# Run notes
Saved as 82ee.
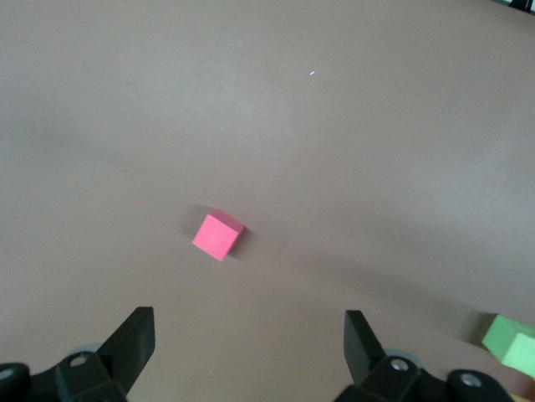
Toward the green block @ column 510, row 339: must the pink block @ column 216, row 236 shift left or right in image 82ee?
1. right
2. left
1
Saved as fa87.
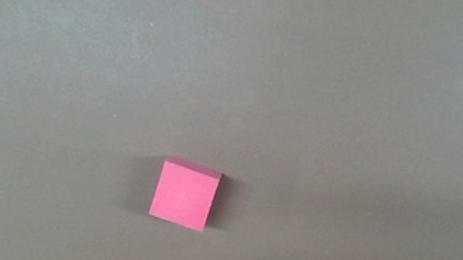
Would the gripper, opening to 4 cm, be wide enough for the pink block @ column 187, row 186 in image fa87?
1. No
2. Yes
1
